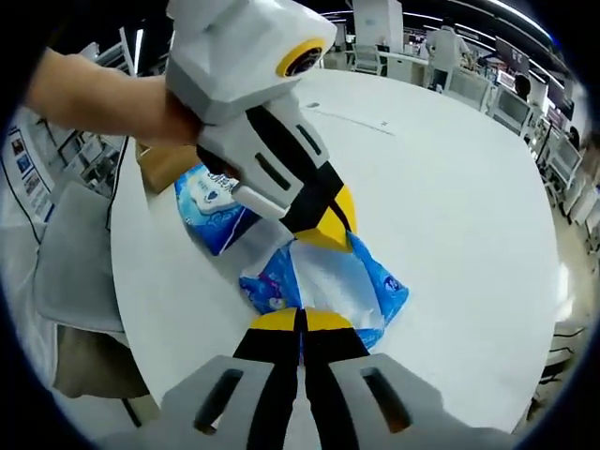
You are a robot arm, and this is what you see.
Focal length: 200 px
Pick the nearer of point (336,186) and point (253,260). point (336,186)
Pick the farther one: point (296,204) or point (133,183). point (133,183)
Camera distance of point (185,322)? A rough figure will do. 17 centimeters
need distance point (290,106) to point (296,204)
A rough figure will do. 7 centimeters
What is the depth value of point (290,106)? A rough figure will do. 12 centimeters
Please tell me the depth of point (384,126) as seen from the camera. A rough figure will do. 36 centimeters
